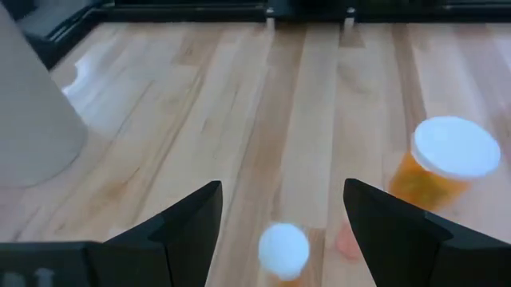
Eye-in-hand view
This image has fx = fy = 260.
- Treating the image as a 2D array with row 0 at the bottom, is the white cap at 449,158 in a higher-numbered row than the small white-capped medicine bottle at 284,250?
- yes
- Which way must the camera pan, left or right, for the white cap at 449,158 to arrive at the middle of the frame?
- right
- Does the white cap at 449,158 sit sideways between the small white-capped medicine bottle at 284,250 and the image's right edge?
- yes
